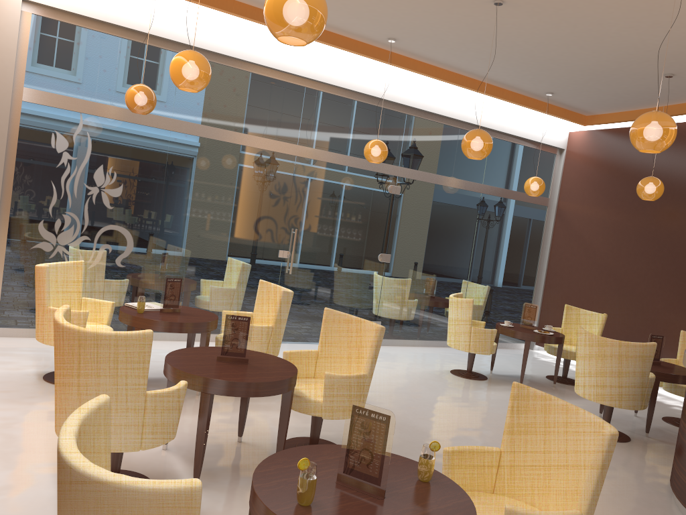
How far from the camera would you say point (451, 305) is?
7535mm

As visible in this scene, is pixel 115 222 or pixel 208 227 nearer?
pixel 115 222

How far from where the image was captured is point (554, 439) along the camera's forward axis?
2880mm

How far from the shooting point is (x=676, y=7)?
5259mm

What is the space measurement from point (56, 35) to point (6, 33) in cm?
48

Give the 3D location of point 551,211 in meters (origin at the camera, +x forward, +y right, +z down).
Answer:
(10.27, 3.61, -0.79)

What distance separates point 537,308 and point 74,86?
20.2 feet

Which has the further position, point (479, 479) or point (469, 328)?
point (469, 328)

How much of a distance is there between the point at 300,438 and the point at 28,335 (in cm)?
365

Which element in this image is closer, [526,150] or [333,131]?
[333,131]

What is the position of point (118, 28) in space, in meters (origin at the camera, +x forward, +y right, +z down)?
(6.55, -2.48, -2.52)

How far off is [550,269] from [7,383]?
830cm

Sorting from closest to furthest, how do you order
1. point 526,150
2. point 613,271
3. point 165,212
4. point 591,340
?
1. point 591,340
2. point 165,212
3. point 613,271
4. point 526,150

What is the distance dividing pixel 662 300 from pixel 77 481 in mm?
8630

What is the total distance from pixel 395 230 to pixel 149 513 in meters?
7.45

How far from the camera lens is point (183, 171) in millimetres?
7087

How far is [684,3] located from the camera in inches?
203

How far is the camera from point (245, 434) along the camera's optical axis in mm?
4541

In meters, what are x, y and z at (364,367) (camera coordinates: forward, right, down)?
(4.48, 0.16, 0.83)

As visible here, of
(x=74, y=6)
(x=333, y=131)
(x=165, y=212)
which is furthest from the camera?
(x=333, y=131)

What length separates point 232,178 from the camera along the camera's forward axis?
291 inches

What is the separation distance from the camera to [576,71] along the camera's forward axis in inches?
293

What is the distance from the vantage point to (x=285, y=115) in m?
7.64
